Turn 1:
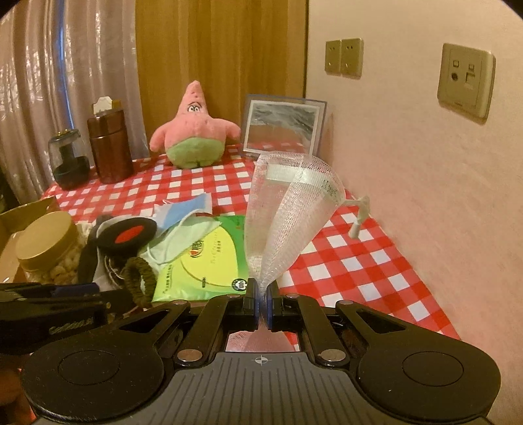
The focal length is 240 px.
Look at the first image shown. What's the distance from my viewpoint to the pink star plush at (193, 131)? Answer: approximately 54.8 cm
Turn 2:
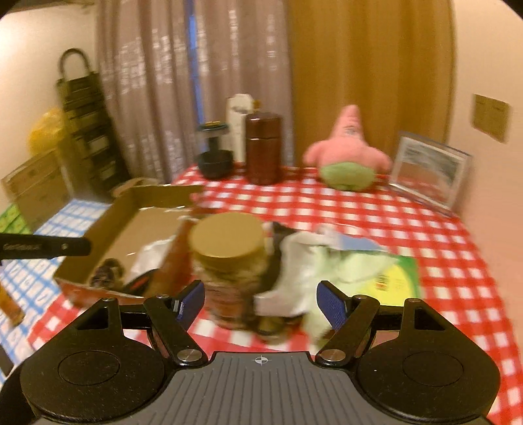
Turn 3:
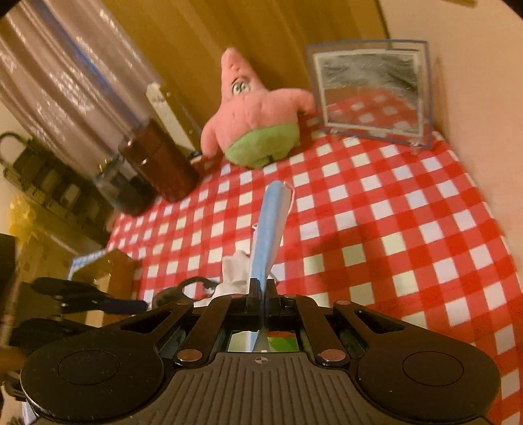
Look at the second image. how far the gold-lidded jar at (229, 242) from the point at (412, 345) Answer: approximately 23.3 cm
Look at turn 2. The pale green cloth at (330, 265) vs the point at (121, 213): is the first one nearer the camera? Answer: yes
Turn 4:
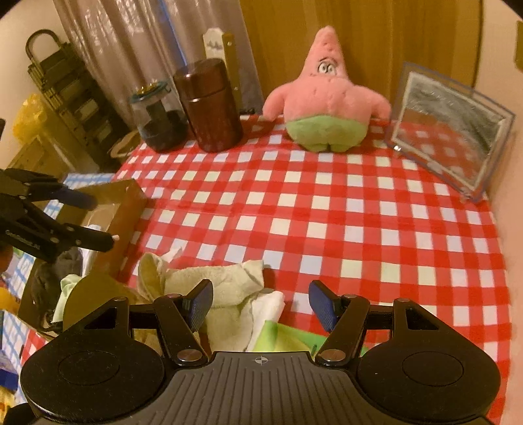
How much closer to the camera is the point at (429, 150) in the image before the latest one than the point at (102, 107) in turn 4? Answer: 139.0 cm
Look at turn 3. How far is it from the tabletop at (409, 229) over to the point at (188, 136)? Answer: approximately 101.1 cm
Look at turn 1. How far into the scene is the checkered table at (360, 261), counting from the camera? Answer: approximately 34.7 cm
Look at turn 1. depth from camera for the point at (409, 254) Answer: approximately 34.5 cm
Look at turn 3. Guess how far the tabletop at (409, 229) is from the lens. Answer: approximately 27.5 cm
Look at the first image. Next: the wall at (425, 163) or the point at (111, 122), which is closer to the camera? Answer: the wall at (425, 163)
